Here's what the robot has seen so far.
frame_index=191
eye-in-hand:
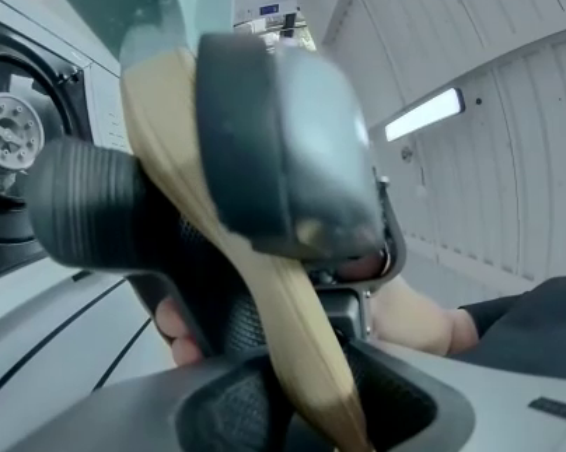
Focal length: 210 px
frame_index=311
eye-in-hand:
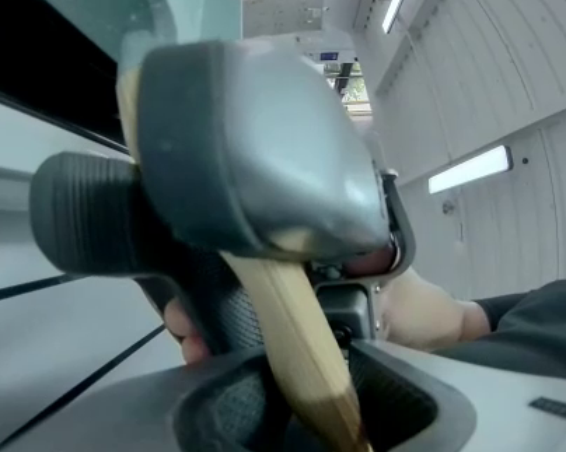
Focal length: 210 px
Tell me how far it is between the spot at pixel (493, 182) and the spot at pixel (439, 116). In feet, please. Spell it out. four feet
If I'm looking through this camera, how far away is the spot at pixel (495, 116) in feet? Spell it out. four feet
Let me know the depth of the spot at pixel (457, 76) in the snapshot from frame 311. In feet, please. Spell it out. five feet
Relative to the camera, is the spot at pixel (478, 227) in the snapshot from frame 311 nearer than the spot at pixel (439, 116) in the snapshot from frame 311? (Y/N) Y
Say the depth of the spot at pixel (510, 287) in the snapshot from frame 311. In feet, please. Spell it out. four feet
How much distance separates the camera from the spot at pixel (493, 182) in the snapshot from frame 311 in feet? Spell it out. five feet
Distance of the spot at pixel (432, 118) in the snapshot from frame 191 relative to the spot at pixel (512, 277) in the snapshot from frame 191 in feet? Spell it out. six feet
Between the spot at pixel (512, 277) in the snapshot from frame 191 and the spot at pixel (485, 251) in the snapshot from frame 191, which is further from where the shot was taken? the spot at pixel (485, 251) in the snapshot from frame 191
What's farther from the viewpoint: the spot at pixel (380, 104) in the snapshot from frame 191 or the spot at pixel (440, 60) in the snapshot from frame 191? the spot at pixel (380, 104) in the snapshot from frame 191
